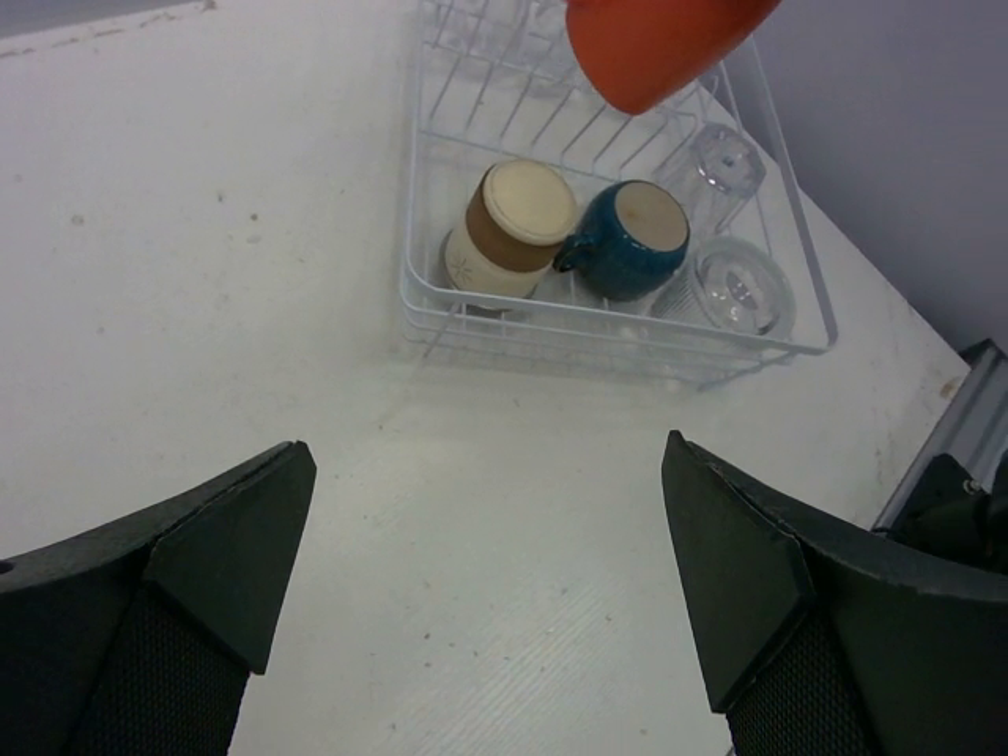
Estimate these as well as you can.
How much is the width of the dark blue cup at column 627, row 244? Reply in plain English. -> 7.9 cm
